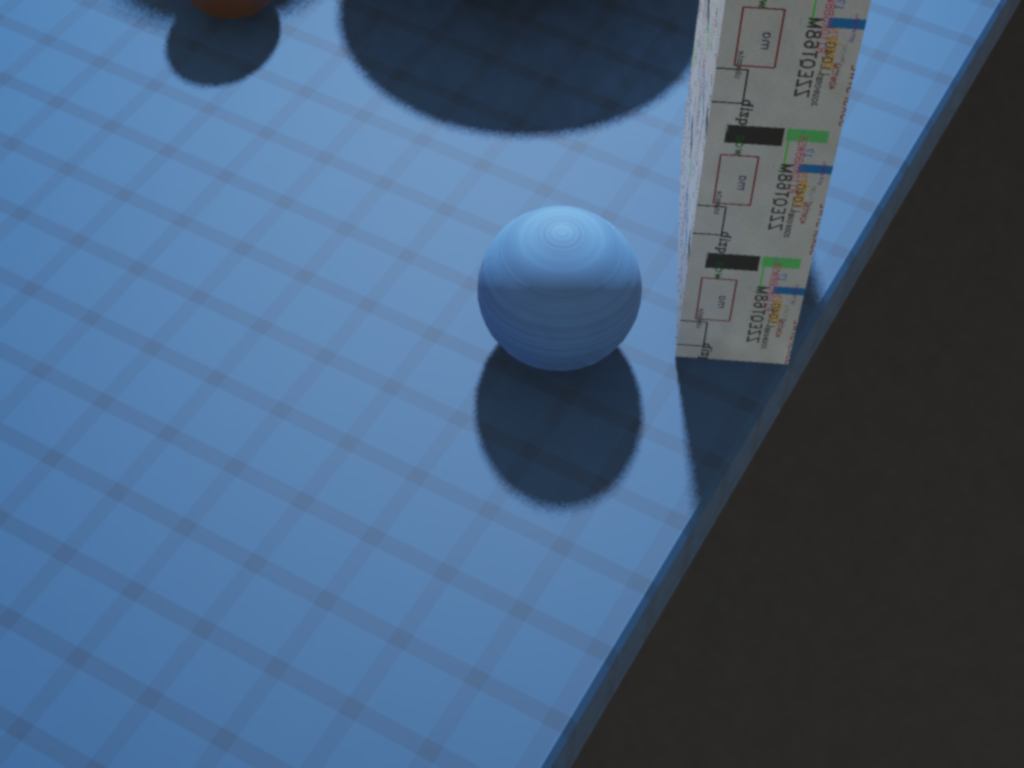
From the camera's viewpoint, the closer of the spot at column 760, row 678 and the spot at column 551, row 327 is the spot at column 551, row 327.
Out of the spot at column 497, row 307 and the spot at column 819, row 359, the one further from the camera is the spot at column 819, row 359.
In this photo, of the spot at column 94, row 489 and the spot at column 988, row 478, the more distant one is the spot at column 988, row 478.
In camera coordinates, the ball located at column 559, row 288 has a depth of 506 mm.
The spot at column 90, row 261 lies at roughly 573 mm from the camera.
As the crow flies, the ball located at column 559, row 288 to the spot at column 760, row 678 is 783 mm.
